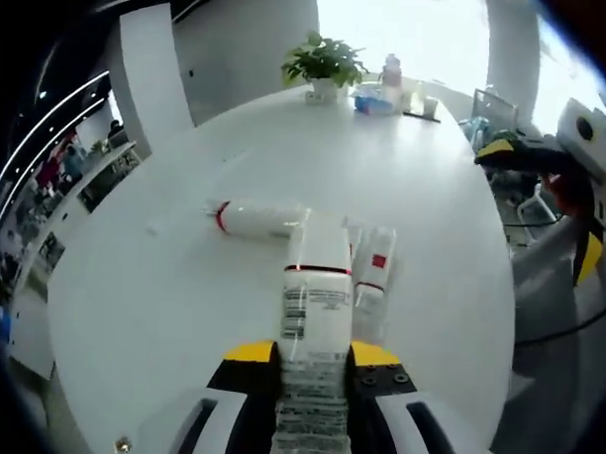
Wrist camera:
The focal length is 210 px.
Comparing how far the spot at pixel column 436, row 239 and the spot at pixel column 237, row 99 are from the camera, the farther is the spot at pixel column 237, row 99.
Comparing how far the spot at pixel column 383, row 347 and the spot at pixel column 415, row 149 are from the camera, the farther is the spot at pixel column 415, row 149.
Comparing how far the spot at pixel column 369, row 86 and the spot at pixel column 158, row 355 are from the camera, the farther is the spot at pixel column 369, row 86.
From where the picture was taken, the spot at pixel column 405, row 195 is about three hundred eighteen millimetres away.
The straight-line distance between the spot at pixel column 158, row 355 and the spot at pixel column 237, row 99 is two thousand eight hundred eighty-one millimetres.
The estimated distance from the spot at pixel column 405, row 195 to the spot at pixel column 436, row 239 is one hundred millimetres.
